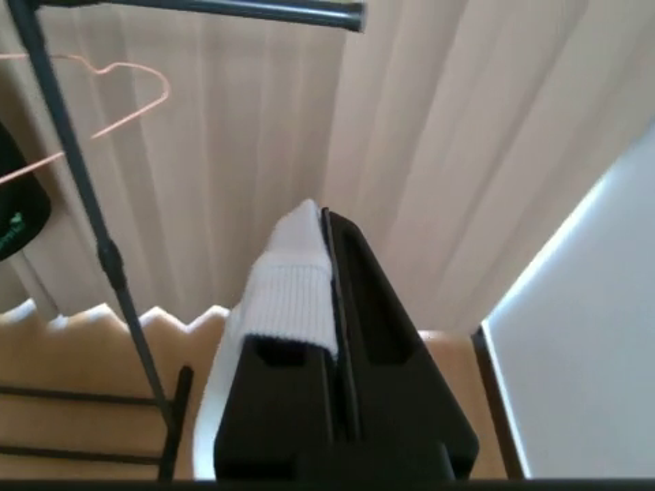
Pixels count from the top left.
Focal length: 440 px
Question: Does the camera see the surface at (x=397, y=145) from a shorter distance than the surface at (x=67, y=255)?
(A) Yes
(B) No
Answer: (A) Yes

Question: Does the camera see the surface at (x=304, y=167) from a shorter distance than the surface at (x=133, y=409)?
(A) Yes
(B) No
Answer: (A) Yes

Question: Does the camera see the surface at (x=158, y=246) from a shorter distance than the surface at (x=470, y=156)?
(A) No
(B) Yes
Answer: (A) No

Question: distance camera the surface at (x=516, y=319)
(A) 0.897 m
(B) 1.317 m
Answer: (B) 1.317 m

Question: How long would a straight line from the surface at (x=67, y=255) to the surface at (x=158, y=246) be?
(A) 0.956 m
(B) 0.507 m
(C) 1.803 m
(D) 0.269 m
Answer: (D) 0.269 m

